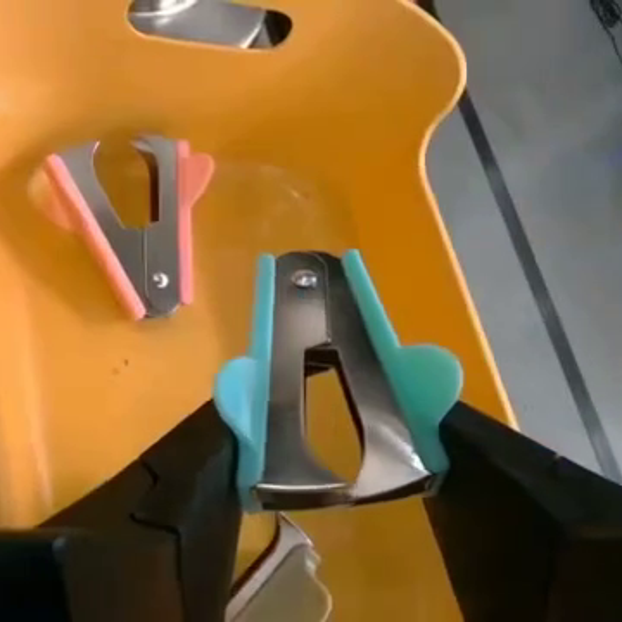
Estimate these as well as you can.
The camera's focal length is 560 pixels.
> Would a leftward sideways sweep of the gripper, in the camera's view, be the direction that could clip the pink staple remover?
yes
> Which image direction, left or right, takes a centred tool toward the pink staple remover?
left
